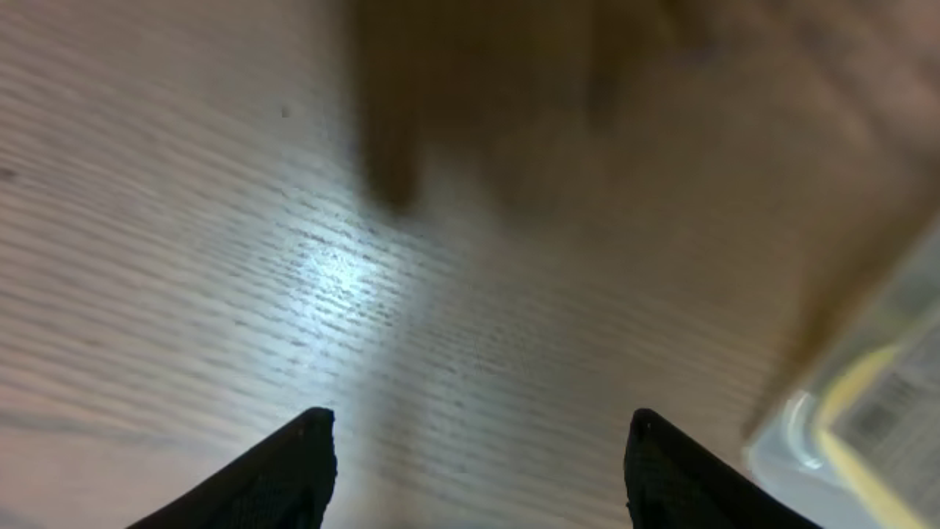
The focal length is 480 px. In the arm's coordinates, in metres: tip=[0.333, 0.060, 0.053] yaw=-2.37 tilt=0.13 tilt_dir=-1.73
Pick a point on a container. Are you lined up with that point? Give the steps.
Container: pixel (859, 419)
Where the gripper would land: (451, 297)
Offset right in the picture: about 0.146 m
Offset up in the picture: about -0.046 m
Picture right, in the arm's axes = (cos(yaw), sin(yaw)) = (cos(-2.37), sin(-2.37)) = (-0.717, -0.697)
Picture up, in the arm's axes = (-sin(yaw), cos(yaw)) = (0.697, -0.717)
Move = offset right * picture right + offset up * picture up = 0.146 * (-0.717, -0.697) + (-0.046) * (0.697, -0.717) = (-0.137, -0.069) m
Target = tip + move = (0.333, 0.060) + (-0.137, -0.069) = (0.196, -0.009) m
Distance to move = sqrt((-0.137)^2 + (-0.069)^2) = 0.153 m
Lined up (within 0.02 m)? 0.153 >= 0.02, so no
